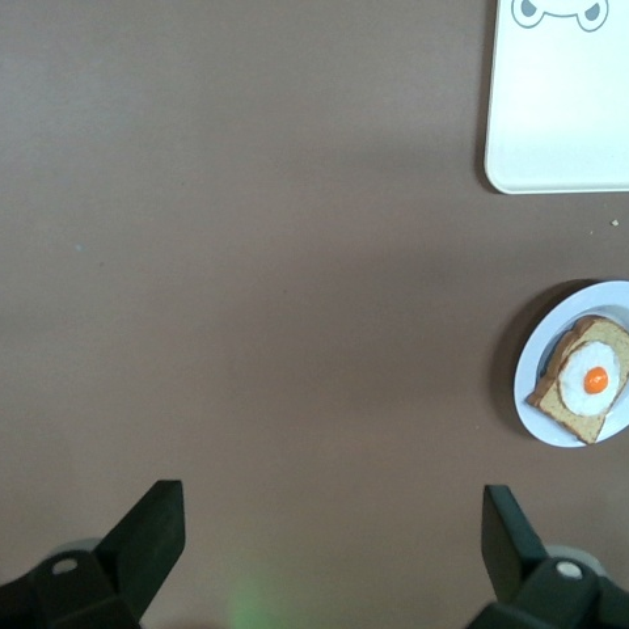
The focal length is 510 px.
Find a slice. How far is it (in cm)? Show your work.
Location: (592, 330)
Endpoints: (559, 423), (615, 322)
Apparent size = sqrt((615 - 559)**2 + (423 - 322)**2) = 115 px
True size ~ 13.7 cm
Depth = focal length * true size / apparent size = 510 * 13.7 / 115 = 60.8 cm
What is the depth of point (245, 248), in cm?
48.8
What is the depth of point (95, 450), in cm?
52.1
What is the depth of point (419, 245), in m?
0.533
